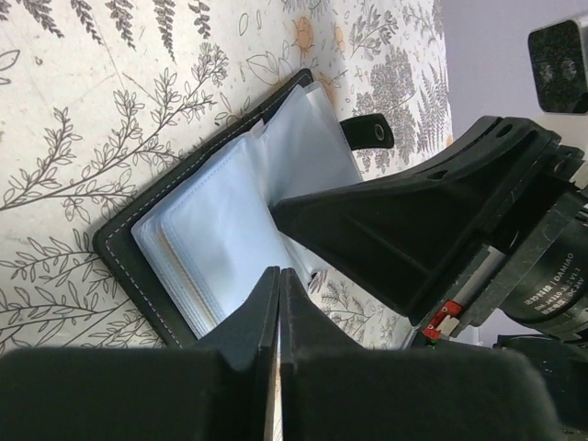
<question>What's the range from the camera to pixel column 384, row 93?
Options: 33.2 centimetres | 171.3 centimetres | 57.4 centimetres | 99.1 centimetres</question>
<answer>33.2 centimetres</answer>
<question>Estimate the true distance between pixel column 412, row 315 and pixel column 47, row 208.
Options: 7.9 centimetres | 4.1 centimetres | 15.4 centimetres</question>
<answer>15.4 centimetres</answer>
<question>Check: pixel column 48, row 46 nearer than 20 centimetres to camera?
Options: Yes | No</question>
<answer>Yes</answer>
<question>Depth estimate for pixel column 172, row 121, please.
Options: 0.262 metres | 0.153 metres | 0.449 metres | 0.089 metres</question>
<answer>0.153 metres</answer>
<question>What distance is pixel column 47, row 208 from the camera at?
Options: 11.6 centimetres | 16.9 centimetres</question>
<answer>11.6 centimetres</answer>
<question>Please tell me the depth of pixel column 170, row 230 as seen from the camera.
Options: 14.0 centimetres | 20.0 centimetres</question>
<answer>14.0 centimetres</answer>
